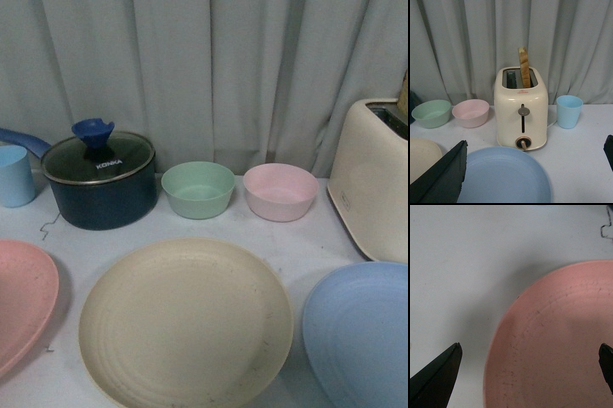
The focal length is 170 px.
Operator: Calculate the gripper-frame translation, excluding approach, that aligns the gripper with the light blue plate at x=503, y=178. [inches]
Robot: 1.4 in to the left, 10.0 in down
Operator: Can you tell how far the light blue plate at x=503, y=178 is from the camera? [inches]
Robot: 14.4 in
